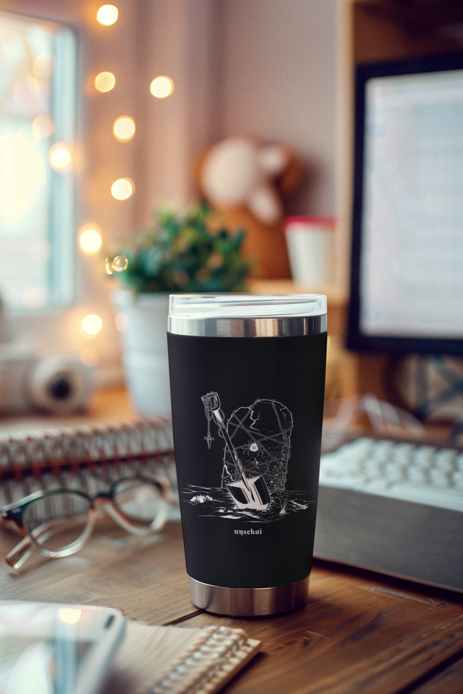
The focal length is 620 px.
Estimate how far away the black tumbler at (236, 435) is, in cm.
28.2
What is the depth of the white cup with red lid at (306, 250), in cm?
93.6
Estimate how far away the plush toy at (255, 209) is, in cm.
118.3
